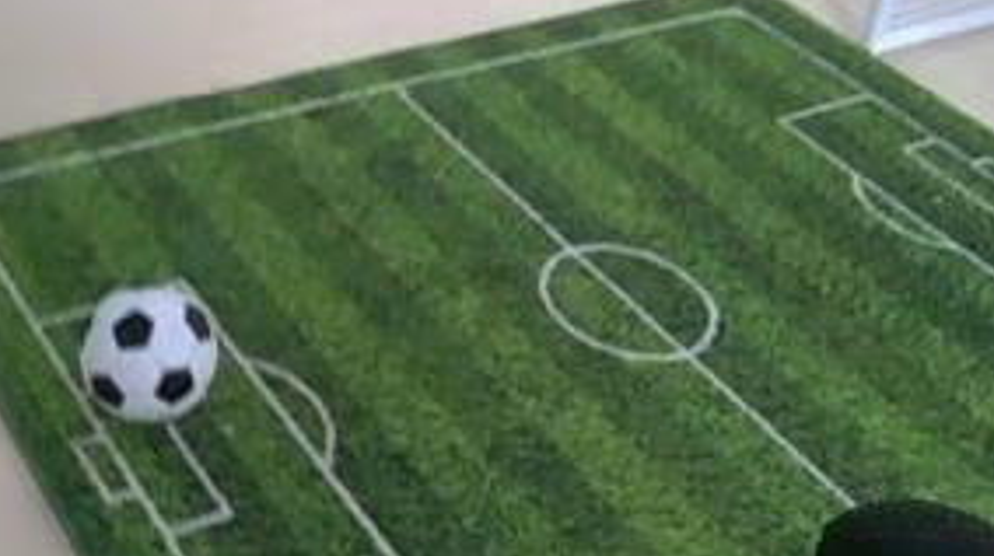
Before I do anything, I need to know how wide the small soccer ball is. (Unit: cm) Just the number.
2.2
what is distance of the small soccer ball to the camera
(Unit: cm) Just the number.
23.0
